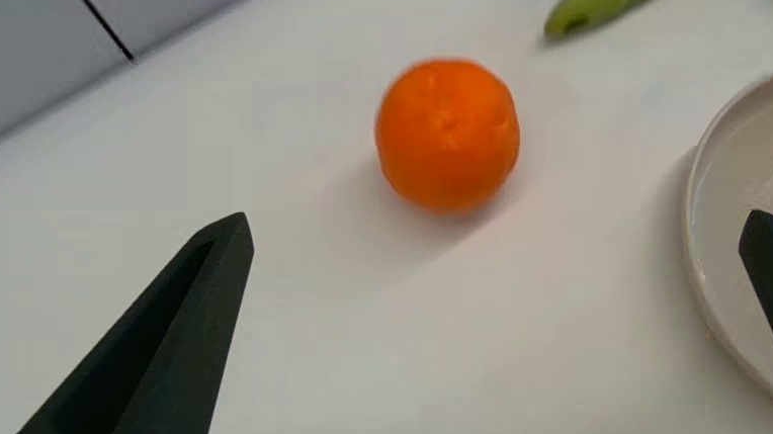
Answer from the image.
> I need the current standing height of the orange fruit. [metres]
0.074 metres
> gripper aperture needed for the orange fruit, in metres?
0.070 metres
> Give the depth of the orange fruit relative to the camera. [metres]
0.303 metres
